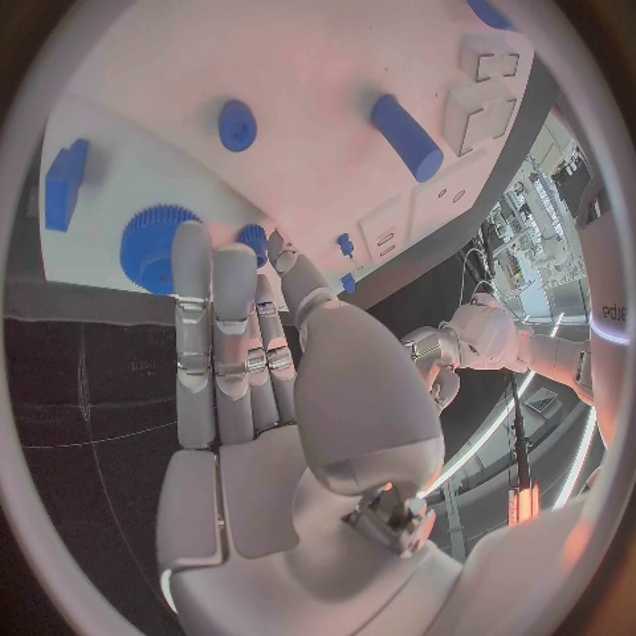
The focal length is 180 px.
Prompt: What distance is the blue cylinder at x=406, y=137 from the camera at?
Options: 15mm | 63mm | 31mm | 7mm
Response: 63mm

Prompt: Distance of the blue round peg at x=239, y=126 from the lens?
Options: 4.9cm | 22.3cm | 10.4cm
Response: 4.9cm

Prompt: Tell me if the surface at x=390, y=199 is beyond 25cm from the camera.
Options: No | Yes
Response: No

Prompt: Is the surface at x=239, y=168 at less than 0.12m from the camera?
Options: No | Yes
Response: Yes

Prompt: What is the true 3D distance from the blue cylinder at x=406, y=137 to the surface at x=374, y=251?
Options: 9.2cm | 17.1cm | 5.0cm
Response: 17.1cm

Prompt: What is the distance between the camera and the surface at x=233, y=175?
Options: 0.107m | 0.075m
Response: 0.075m

